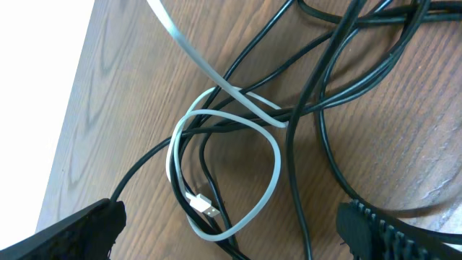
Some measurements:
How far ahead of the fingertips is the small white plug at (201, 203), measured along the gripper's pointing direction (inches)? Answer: 3.3 in
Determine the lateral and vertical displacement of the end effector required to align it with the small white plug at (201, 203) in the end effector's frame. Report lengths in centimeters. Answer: 2.7 cm left and 7.4 cm down
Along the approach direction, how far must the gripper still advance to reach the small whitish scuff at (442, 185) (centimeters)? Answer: 3.0 cm
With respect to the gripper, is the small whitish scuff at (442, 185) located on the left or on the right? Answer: right
